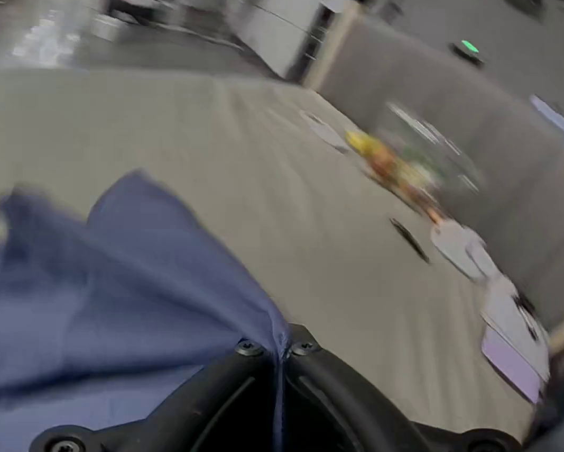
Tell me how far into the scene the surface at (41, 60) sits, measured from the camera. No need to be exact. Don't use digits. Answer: Five feet.
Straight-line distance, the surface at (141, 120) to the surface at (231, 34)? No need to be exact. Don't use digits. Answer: Twelve feet.
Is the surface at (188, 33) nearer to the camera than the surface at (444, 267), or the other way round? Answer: The surface at (444, 267).
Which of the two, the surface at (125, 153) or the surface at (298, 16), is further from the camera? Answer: The surface at (298, 16).
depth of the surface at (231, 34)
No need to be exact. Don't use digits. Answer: Eleven feet.
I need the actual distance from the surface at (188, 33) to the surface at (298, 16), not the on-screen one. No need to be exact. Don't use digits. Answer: Five feet.
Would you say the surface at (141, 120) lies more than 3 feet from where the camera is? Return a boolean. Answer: False
